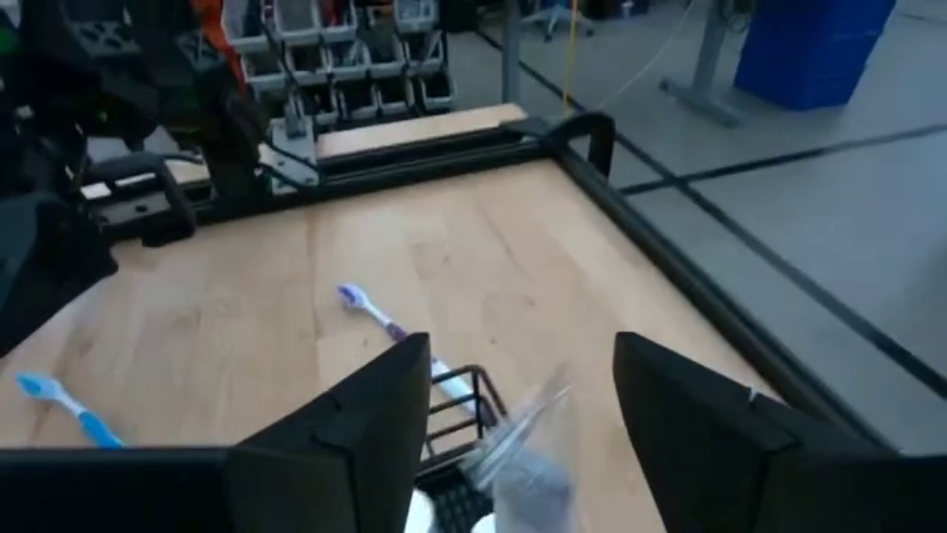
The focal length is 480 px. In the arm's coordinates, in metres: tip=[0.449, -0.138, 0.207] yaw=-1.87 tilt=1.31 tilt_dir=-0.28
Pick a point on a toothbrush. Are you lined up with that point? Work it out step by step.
Toothbrush: at (40, 387)
Spot straight below the gripper: below the image
Offset right in the image ≈ -0.327 m
Offset up in the image ≈ 0.144 m
Image right, in the arm's axes = (cos(yaw), sin(yaw)) = (cos(-1.87), sin(-1.87)) = (-0.295, -0.956)
Image up, in the arm's axes = (-sin(yaw), cos(yaw)) = (0.956, -0.295)
Move = offset right × image right + offset up × image up = -0.327 × (-0.295, -0.956) + 0.144 × (0.956, -0.295) = (0.234, 0.270) m
New position = tip + move = (0.449, -0.138) + (0.234, 0.270) = (0.683, 0.132) m
Distance to move = √(0.234² + 0.270²) = 0.357 m
Lined up (within 0.02 m)? 0.357 ≥ 0.02, so no
